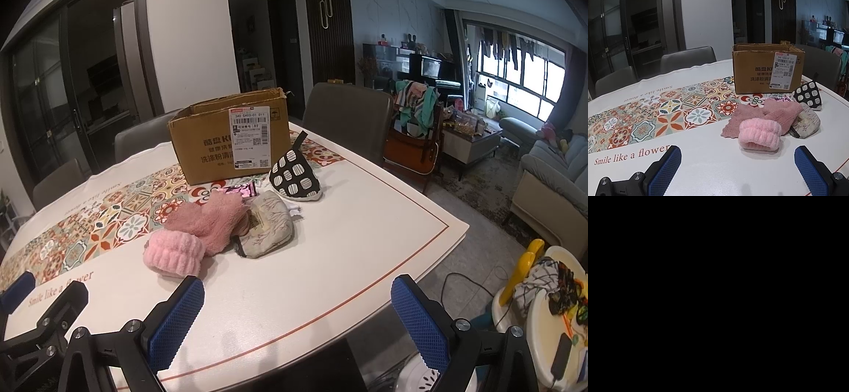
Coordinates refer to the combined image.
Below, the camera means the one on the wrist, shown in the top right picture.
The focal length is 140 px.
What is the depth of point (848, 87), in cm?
155.9
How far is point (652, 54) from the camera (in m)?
2.776
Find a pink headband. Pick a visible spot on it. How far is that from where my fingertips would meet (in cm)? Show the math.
Where the fingertips would meet: pixel (737, 143), depth ~ 13.1 cm
Pink headband: pixel (759, 136), depth ~ 24.7 cm
Forward = object depth - fingertip depth = 24.7 - 13.1 = 11.6 cm
Right of the fingertips ~ 4.0 cm
Down from the fingertips ~ 1.8 cm
Straight-line distance = sqrt(forward**2 + right**2 + down**2) = sqrt(11.6**2 + 4.0**2 + 1.8**2) = 12.4 cm
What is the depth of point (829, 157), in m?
0.235
